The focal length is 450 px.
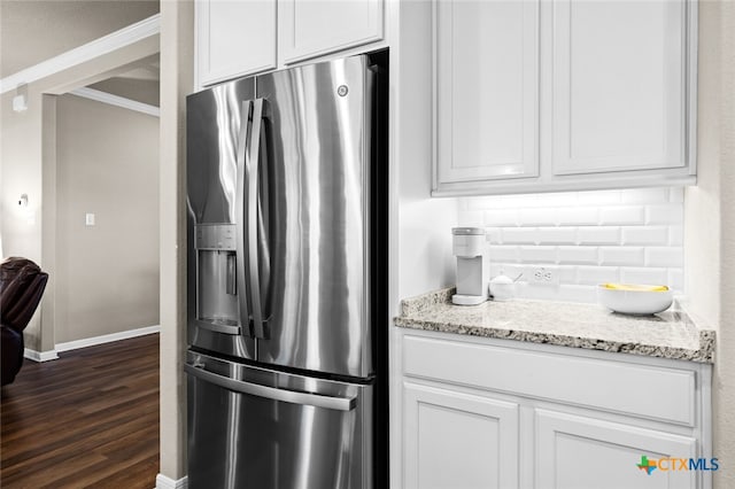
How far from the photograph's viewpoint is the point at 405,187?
163cm

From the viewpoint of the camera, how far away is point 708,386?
1.14 m

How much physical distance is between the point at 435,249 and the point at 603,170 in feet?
2.29

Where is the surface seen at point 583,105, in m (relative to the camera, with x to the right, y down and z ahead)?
(0.77, -0.50, 1.60)

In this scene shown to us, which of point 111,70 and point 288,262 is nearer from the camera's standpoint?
point 288,262

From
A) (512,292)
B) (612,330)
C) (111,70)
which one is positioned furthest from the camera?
(111,70)

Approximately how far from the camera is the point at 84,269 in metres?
4.96

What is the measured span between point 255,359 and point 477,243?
1.00 meters

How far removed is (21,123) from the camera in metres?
4.74

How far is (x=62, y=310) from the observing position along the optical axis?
4734mm

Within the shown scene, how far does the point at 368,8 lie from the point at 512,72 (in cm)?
60

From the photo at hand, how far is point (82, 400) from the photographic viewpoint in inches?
133

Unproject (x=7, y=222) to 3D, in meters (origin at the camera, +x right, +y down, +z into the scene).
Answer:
(-3.99, -0.25, 4.96)

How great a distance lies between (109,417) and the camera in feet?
10.0

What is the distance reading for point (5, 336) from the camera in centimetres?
331

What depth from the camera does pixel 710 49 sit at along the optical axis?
1235 mm

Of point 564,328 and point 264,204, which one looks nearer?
point 564,328

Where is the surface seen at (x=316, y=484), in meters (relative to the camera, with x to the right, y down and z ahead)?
(-0.18, 0.84, 1.57)

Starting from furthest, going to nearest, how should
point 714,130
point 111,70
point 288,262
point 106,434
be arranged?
point 111,70 → point 106,434 → point 288,262 → point 714,130

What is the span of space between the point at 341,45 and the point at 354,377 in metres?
1.21

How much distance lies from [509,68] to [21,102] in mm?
4854

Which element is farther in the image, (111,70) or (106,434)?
(111,70)

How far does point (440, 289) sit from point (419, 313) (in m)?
0.32
